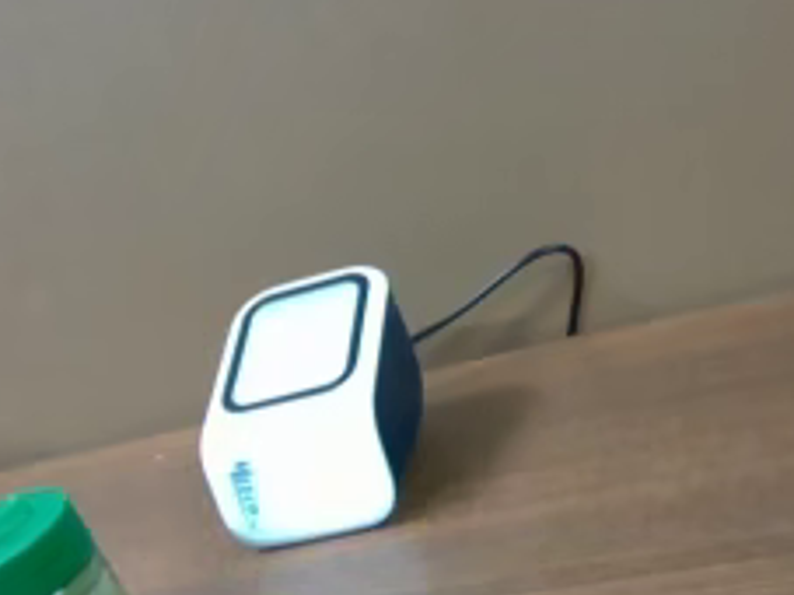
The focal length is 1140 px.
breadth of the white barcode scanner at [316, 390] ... 10.6 centimeters.
